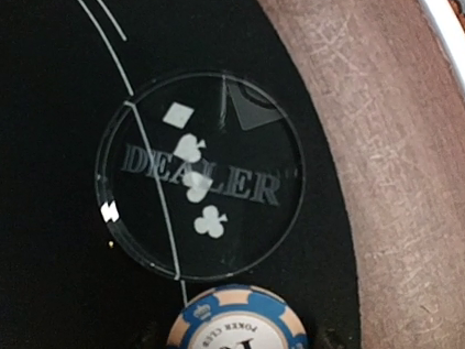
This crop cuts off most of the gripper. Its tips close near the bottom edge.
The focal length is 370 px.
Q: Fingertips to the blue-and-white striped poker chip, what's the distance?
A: 8 mm.
